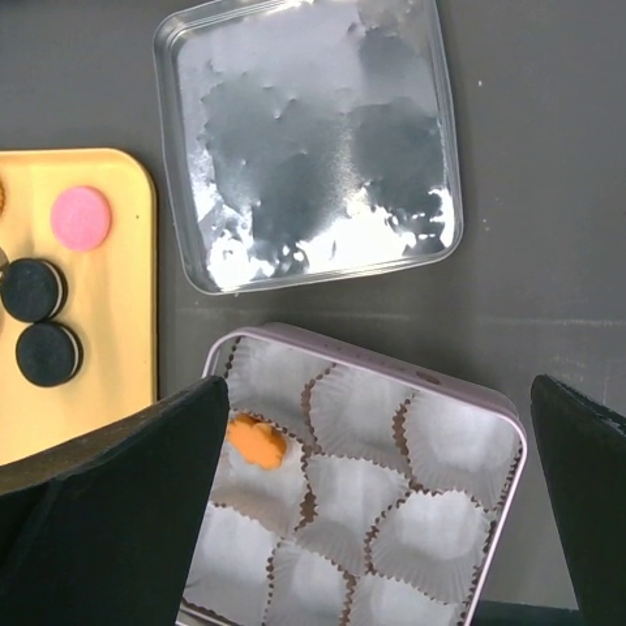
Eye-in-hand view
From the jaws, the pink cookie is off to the left as seen in the photo.
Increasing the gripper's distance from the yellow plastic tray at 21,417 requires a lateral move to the right.
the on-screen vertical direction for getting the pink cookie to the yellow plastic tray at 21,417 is down
